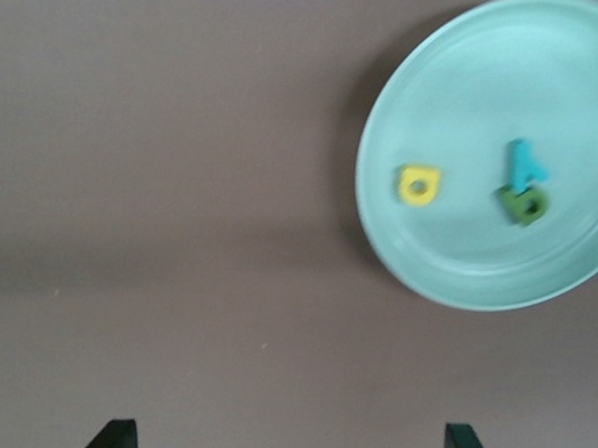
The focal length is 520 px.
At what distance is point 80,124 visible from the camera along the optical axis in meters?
0.32

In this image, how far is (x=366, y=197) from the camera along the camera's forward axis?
32.1cm

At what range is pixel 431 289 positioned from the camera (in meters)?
0.35

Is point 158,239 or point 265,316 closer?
point 158,239

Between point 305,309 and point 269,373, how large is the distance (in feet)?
0.20

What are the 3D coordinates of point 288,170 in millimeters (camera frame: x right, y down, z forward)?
(-6, -34, 334)

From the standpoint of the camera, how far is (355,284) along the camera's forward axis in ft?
1.21

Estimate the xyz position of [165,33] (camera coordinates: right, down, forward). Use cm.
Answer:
(-7.5, -10.7, 30.2)

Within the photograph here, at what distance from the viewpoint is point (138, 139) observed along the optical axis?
0.32 meters

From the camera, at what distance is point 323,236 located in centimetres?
35.3

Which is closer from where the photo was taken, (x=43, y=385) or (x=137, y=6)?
(x=137, y=6)

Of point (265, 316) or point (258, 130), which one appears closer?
point (258, 130)

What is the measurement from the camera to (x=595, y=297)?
1.240 ft

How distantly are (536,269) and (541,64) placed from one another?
138mm

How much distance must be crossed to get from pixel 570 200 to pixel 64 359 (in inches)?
14.69

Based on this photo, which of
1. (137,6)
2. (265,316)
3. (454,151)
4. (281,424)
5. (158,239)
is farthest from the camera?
(281,424)

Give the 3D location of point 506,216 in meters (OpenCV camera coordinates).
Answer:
(0.141, -0.005, 0.345)

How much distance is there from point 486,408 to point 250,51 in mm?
328

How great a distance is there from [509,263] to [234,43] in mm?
231

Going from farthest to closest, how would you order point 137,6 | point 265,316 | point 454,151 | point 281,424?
point 281,424 > point 265,316 > point 454,151 > point 137,6

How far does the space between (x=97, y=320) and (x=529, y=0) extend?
1.110 feet

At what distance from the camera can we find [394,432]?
421mm

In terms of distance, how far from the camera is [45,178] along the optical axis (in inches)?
13.06
